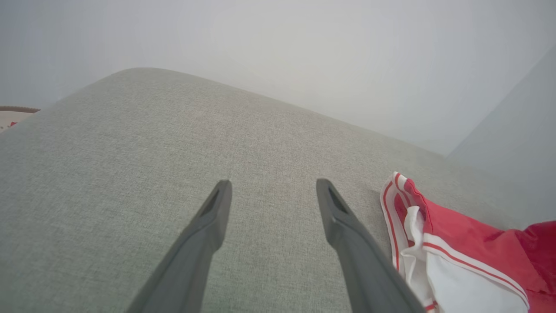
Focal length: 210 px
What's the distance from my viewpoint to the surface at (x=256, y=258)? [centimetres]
Roughly 18.8 centimetres
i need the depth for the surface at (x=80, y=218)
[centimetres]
Roughly 17.2 centimetres
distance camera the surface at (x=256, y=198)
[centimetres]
Roughly 23.1 centimetres
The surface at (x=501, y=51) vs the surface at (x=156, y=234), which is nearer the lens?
The surface at (x=156, y=234)
